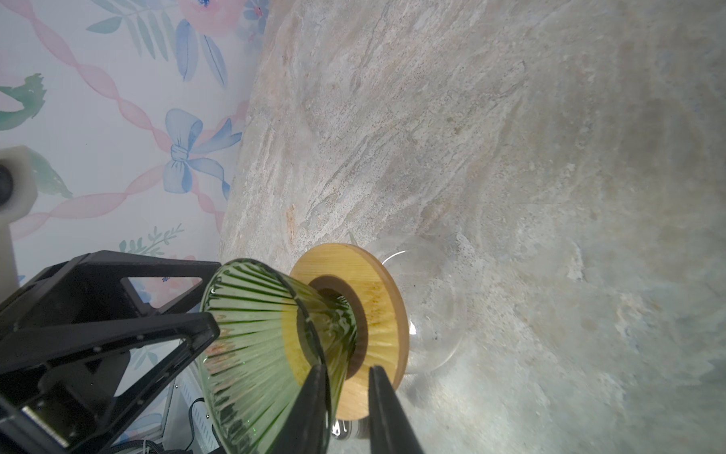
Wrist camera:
> I'd like the distance from the camera to point x=392, y=186. Report lengths in cm.
29
> Is the camera closer to point x=271, y=338 than to point x=165, y=8? Return a boolean.
true
> What's the distance to point x=289, y=211 from the camera position (cm)?
39
> Estimate the camera's range to point x=304, y=429. Report lengths in cm.
6
> Of the two, point x=179, y=244 and point x=70, y=396, which one is farther back?
point x=179, y=244
> What's the straight distance from point x=392, y=186 over to point x=165, y=8 (cm)?
47
> Estimate how far point x=179, y=244 lies from point x=304, y=429 in the physical scene. Report lengths in cm.
59
> Say how far point x=70, y=396 is from point x=271, y=338. Report lengths in cm.
9
